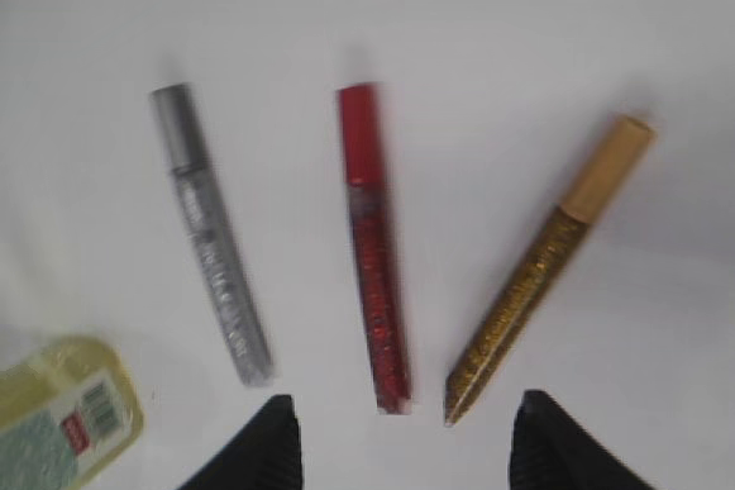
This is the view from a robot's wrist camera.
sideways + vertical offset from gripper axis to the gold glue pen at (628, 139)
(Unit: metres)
right 0.070, up 0.034

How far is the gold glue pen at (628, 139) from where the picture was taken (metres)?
0.189

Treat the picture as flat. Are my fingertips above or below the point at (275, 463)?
above

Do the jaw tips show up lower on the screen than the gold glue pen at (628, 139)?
yes

